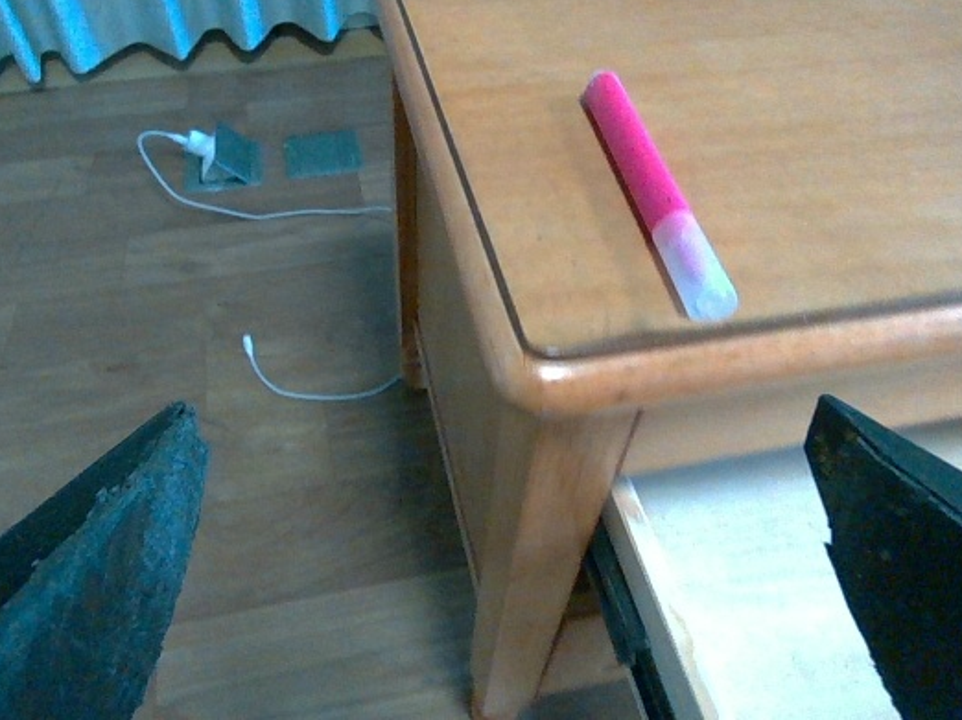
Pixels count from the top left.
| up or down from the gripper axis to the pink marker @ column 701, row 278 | down |
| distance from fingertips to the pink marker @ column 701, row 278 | 15.8 centimetres |
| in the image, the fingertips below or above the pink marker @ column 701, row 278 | below |
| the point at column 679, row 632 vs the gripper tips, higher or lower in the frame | lower |
